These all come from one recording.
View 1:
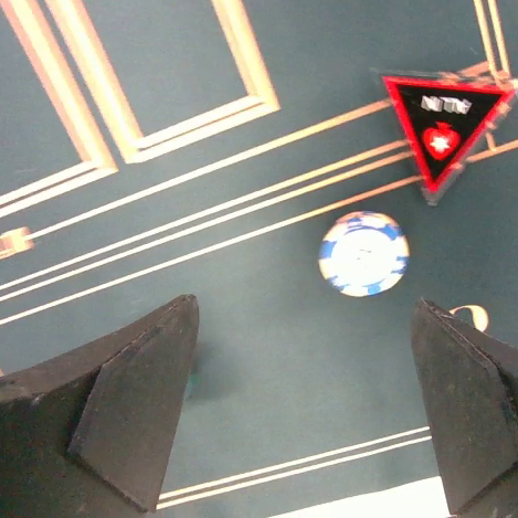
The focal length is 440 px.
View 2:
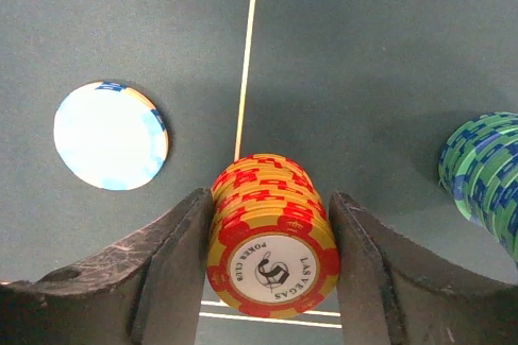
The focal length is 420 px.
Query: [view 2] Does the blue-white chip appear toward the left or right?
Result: left
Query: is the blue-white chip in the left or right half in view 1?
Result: right
